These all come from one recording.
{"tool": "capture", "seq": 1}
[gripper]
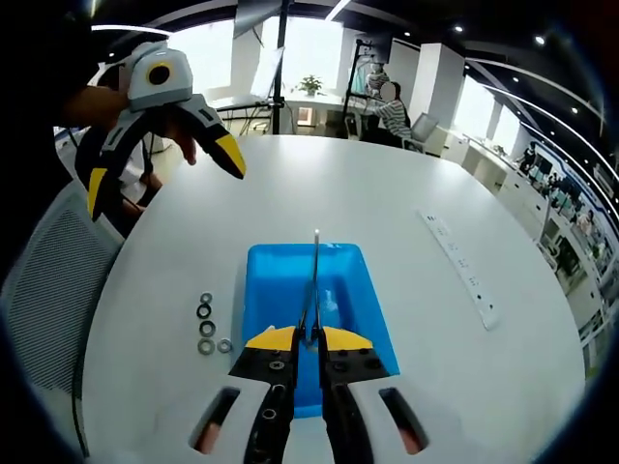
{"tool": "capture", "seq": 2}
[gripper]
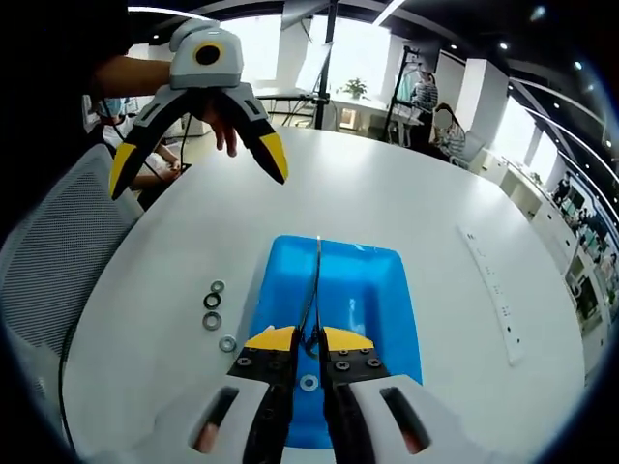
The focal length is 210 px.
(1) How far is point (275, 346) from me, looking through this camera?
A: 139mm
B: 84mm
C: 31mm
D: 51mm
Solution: B
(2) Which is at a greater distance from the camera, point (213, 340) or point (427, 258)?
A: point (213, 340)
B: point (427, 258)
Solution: B
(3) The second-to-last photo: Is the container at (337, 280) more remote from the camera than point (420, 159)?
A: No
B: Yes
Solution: A
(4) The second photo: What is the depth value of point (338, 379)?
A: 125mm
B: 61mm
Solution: B
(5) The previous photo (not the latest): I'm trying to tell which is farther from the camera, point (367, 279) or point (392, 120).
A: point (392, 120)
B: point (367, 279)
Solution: A
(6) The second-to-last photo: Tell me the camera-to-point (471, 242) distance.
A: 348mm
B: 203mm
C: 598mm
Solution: A
